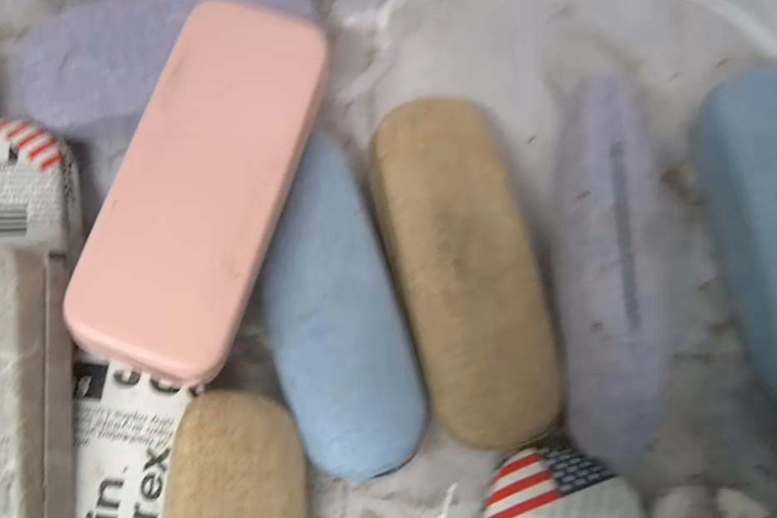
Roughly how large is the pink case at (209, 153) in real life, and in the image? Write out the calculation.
True size ≈ 16.3 cm
Edges: (132, 366), (262, 9)
Size in the image = √((262 - 132)² + (366 - 9)²) = 380 px
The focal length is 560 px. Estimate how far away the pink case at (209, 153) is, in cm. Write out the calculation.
Distance = focal length × true size / size in the image = 560 × 16.3 / 380 = 24.0 cm
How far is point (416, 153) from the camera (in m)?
0.265
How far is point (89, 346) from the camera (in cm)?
23.0
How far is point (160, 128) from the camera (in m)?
0.243
